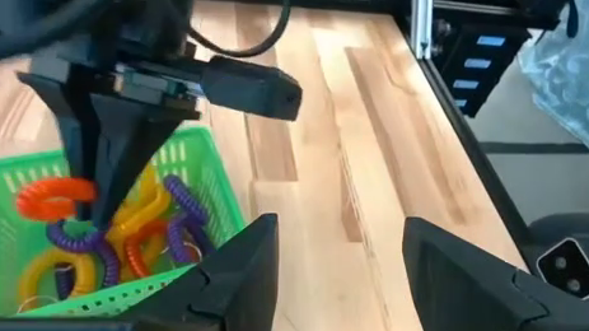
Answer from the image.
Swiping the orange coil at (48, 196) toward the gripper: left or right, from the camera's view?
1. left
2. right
2. right
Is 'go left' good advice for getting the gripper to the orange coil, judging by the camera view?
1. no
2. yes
2. yes
